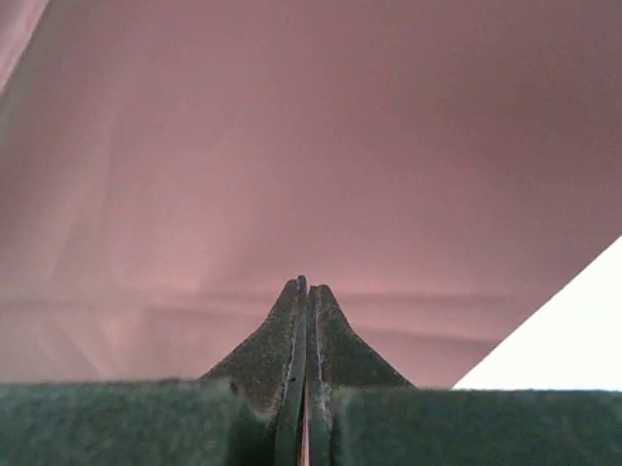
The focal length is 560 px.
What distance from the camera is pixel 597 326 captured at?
198 millimetres

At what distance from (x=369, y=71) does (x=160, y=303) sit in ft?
0.48

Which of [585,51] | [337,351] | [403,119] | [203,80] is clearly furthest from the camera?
[203,80]

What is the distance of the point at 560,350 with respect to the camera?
205 millimetres

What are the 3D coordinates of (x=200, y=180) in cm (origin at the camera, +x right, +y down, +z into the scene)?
(-4.9, -2.4, 24.9)

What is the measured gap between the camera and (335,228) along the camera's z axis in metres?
0.23

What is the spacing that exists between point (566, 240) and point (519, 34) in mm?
74

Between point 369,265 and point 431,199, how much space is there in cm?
3.7

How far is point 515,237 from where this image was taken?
0.20 m

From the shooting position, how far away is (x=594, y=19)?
0.599 ft

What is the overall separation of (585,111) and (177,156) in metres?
0.17

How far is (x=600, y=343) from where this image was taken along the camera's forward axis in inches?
7.84

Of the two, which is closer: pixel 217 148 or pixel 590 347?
pixel 590 347

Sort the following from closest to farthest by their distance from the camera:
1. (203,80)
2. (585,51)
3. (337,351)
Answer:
(337,351)
(585,51)
(203,80)

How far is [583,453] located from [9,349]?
34.2cm

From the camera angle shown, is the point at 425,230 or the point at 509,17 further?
the point at 425,230

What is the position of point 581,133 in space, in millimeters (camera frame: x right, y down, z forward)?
(93, -34, 190)

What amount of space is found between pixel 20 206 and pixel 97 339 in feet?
0.27

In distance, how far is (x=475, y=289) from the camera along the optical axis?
0.697 feet

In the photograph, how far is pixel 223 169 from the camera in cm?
24.4

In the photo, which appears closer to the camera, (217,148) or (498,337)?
(498,337)

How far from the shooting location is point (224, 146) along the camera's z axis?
0.24 meters

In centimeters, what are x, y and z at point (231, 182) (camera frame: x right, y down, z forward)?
(-3.5, -2.2, 24.4)
